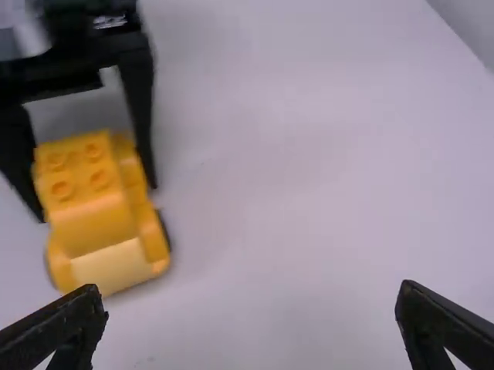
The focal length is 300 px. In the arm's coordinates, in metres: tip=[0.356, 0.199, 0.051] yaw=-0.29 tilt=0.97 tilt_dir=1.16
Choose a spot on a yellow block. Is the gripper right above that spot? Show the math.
Yellow block: at (106, 240)
Where the gripper would land: (225, 325)
Gap right in the picture: about -0.062 m
Gap up in the picture: about 0.034 m
Picture right, in the arm's axes = (cos(yaw), sin(yaw)) = (cos(-0.29), sin(-0.29)) = (0.958, -0.286)
Picture up, in the arm's axes = (-sin(yaw), cos(yaw)) = (0.286, 0.958)
Move = gap right * picture right + gap up * picture up = -0.062 * (0.958, -0.286) + 0.034 * (0.286, 0.958) = (-0.050, 0.050) m
New position = tip + move = (0.356, 0.199) + (-0.050, 0.050) = (0.306, 0.249) m
Length of the move = sqrt((-0.050)^2 + 0.050^2) = 0.071 m
Lined up (within 0.02 m)? 0.071 >= 0.02, so no
